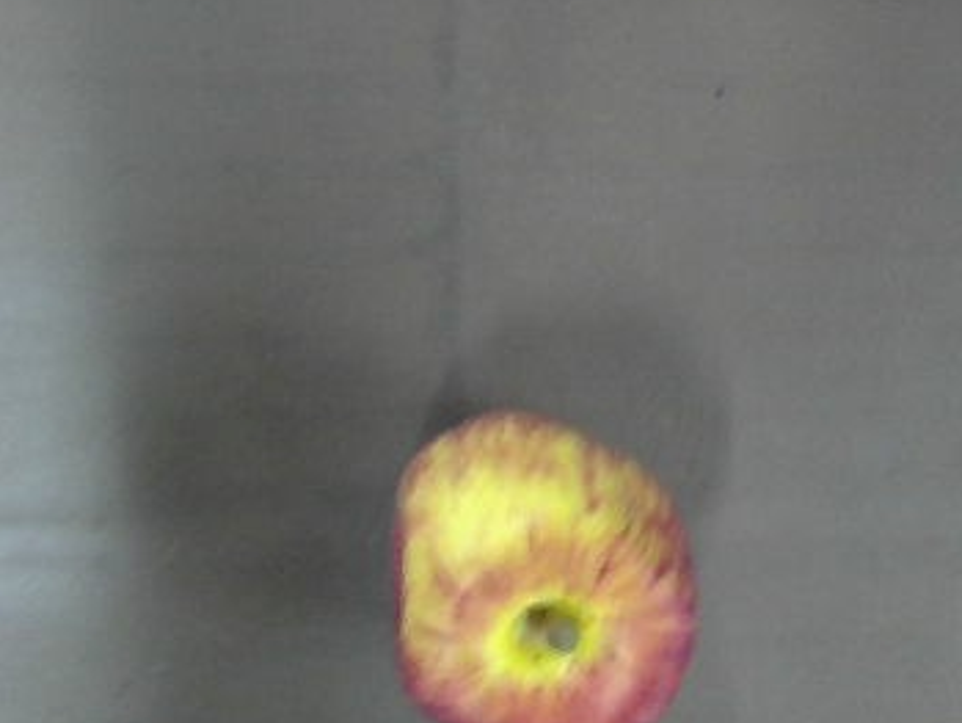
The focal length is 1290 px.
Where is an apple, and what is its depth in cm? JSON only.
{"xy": [544, 572], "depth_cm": 20.7}
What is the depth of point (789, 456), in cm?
26.4
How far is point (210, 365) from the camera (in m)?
0.252
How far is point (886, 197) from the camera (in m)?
0.255
